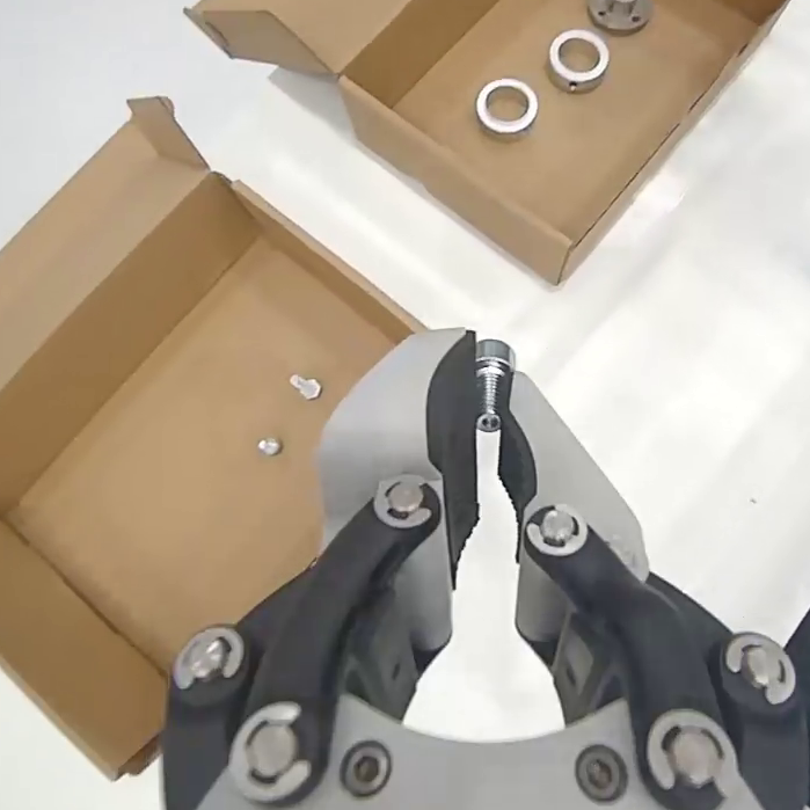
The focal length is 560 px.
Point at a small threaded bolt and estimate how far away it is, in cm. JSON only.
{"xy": [494, 357], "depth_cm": 12.8}
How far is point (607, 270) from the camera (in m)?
0.435
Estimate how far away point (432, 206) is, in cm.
44.6
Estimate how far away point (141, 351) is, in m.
0.415
